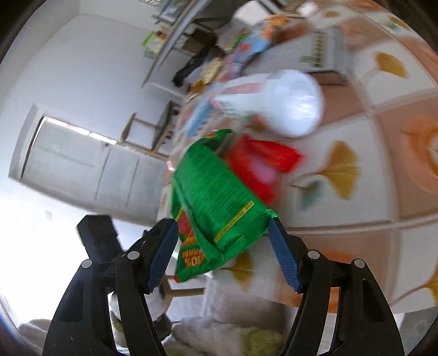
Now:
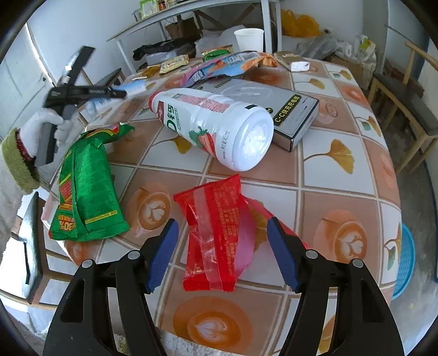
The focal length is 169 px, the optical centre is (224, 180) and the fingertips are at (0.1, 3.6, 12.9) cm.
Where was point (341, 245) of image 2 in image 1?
[431, 154]
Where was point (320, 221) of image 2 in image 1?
[401, 137]
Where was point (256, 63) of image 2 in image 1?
[272, 28]
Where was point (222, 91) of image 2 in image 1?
[262, 66]
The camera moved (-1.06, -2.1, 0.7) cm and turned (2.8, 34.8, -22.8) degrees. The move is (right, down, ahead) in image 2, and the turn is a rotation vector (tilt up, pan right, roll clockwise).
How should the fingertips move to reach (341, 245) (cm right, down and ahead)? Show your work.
Match in image 1: (431, 154)
Lens distortion: too large to triangulate
Depth by eye ≈ 11.5 cm
Right of the camera ≈ 10.4 cm
Down from the camera ≈ 5.7 cm
Offset = (right, down, depth) − fingertips = (10.4, 5.7, 11.5) − (0.1, 3.6, 12.9) = (10.3, 2.1, -1.4) cm
Is that point where the fingertips would close? no
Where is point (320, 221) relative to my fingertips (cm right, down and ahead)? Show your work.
Match in image 1: (401, 137)
Lens distortion: too large to triangulate
Depth by eye ≈ 13.1 cm
Right of the camera ≈ 8.6 cm
Down from the camera ≈ 3.7 cm
Offset = (right, down, depth) − fingertips = (8.6, 3.7, 13.1) − (0.1, 3.6, 12.9) = (8.5, 0.1, 0.2) cm
Is that point where the fingertips would close? no
